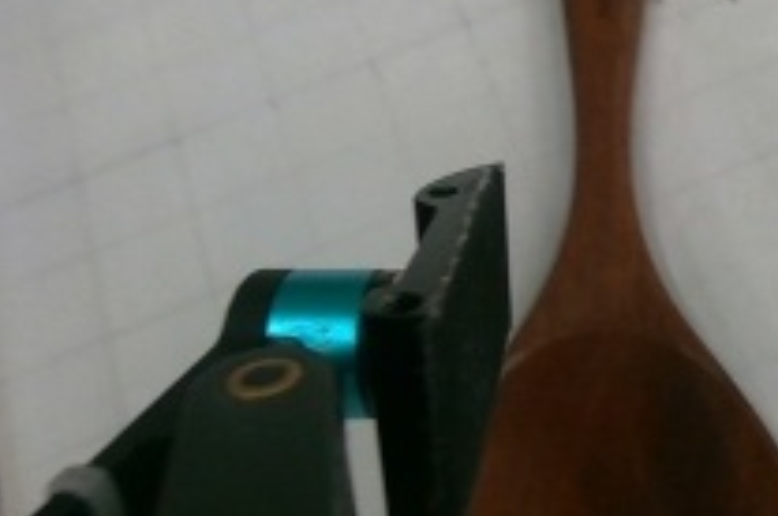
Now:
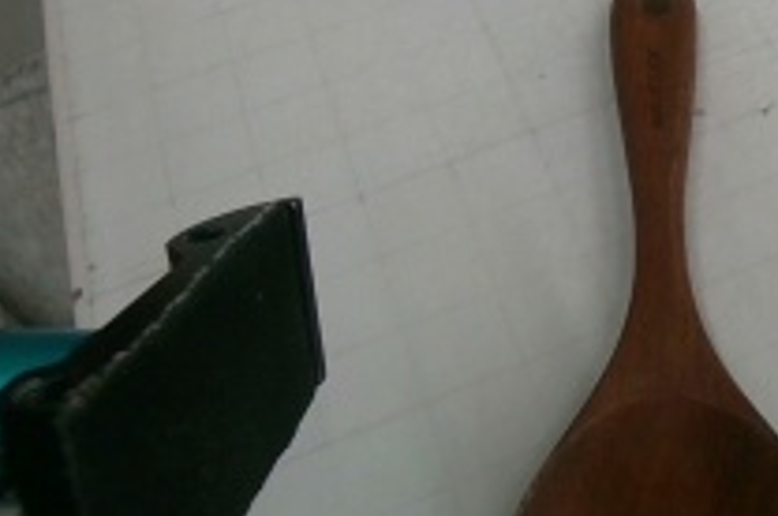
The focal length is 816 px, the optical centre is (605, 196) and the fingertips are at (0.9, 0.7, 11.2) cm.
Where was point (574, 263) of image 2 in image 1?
[510, 175]
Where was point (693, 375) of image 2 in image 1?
[633, 306]
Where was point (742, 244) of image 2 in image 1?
[701, 152]
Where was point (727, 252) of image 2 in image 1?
[684, 161]
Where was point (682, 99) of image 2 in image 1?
out of view
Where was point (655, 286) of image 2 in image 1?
[594, 205]
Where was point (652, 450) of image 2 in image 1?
[588, 388]
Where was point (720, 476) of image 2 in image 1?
[661, 418]
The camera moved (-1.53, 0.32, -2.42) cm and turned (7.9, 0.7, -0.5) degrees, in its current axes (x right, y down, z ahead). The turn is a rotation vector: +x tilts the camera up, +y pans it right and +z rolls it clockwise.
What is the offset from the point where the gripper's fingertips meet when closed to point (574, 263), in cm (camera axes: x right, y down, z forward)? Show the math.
In image 1: (510, 175)
Lens distortion: small
Without the rotation = (510, 175) rotated by (-7.9, -0.7, 0.5) degrees = (499, 287)
Parallax in x = 499 − 574 = -75 px
Pixels from centre = 499 − 605 = -106 px
Depth = (focal length × move right − pixels from centre × move ahead) ÷ parallax = (816 × (-1.53) − (-106) × (-2.42)) ÷ (-75) = (-1248.48 − 256.52) ÷ (-75) = -1505 ÷ (-75) = 20.1 cm
Right of the camera = (x − centre x) × depth ÷ focal length = (574 − 605) × 20.1 ÷ 816 = -0.8 cm
Down from the camera = (y − centre y) × depth ÷ focal length = (263 − 196) × 20.1 ÷ 816 = 1.7 cm
From the fingertips = (right, down, depth) − fingertips = (-0.8, 1.7, 20.1) − (0.9, 0.7, 11.2) = (-1.7, 1.0, 8.9) cm
Between the fingers? no
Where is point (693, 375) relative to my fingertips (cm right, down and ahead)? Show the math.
In image 1: (633, 306)
Lens distortion: small
Without the rotation = (633, 306) rotated by (-7.9, -0.7, 0.5) degrees = (622, 424)
Parallax in x = 622 − 693 = -71 px
Pixels from centre = 622 − 605 = 17 px
Depth = (focal length × move right − pixels from centre × move ahead) ÷ parallax = (816 × (-1.53) − 17 × (-2.42)) ÷ (-71) = (-1248.48 − (-41.14)) ÷ (-71) = -1207.34 ÷ (-71) = 17.0 cm
Right of the camera = (x − centre x) × depth ÷ focal length = (693 − 605) × 17.0 ÷ 816 = 1.8 cm
Down from the camera = (y − centre y) × depth ÷ focal length = (375 − 196) × 17.0 ÷ 816 = 3.7 cm
From the fingertips = (right, down, depth) − fingertips = (1.8, 3.7, 17.0) − (0.9, 0.7, 11.2) = (0.9, 3.0, 5.8) cm
Between the fingers? no
